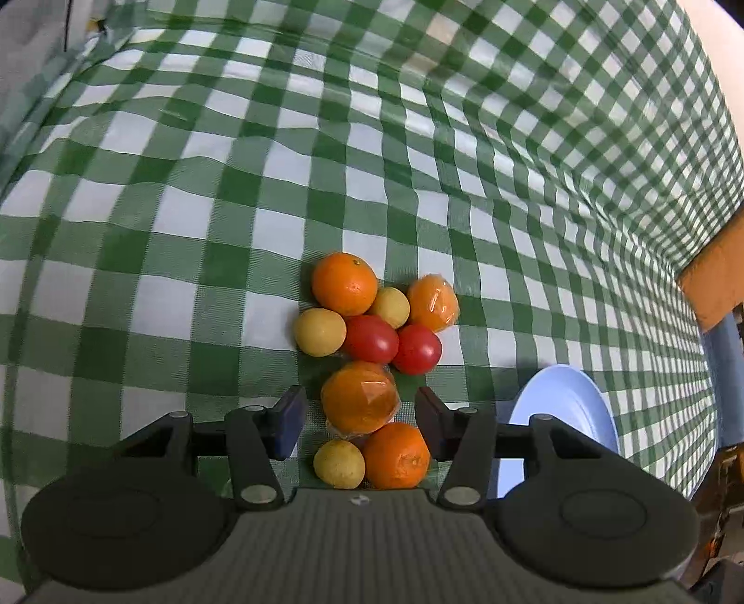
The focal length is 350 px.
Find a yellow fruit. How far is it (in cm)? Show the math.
Position in the image: (319, 328)
Endpoints: (294, 332), (345, 332)
Size in the image = 345 − 294 = 51 px
Physical size ≈ 2.9 cm
Depth = focal length × physical size / size in the image = 350 × 2.9 / 51 = 19.9 cm
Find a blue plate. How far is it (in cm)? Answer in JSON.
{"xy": [561, 390], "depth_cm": 27.4}
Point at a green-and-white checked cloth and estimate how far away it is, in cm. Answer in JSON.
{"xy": [548, 156], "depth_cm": 45.4}
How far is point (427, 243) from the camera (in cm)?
26.9
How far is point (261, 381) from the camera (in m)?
0.18
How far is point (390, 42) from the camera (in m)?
0.30
